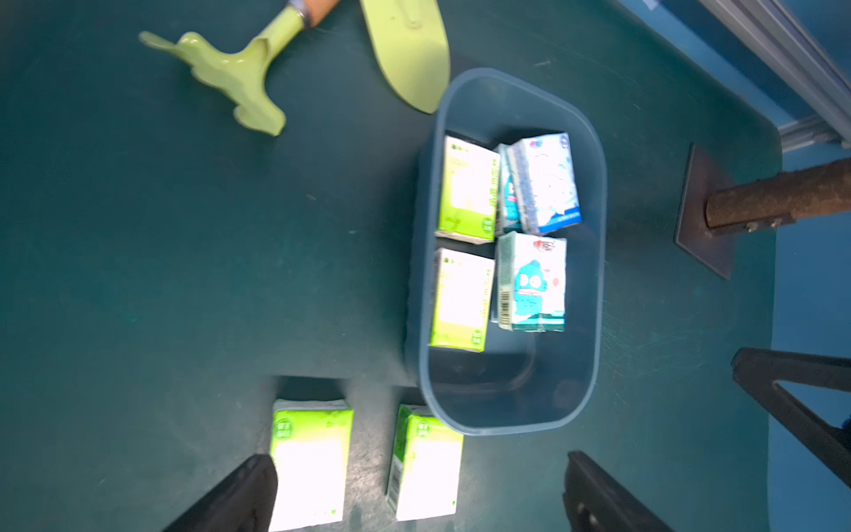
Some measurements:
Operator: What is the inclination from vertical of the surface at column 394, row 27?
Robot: 76 deg
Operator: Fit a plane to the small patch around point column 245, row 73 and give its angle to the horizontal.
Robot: 10 deg
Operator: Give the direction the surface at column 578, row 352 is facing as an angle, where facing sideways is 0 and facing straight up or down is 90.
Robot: 14 deg
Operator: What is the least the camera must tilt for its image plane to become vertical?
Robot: 66 deg
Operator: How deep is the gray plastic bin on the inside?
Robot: 5.9cm
